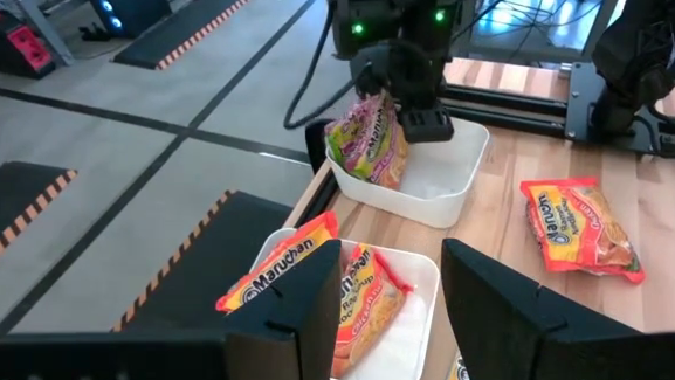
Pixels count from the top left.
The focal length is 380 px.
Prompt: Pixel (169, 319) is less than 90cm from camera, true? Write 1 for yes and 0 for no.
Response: 0

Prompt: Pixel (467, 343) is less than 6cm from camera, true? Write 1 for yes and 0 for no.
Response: 0

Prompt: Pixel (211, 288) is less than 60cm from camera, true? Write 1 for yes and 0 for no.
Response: 0

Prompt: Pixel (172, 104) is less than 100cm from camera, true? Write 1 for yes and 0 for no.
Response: 0

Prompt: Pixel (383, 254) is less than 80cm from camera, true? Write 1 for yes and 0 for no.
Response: 1

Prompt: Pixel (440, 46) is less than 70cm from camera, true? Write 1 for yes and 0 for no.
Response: 1

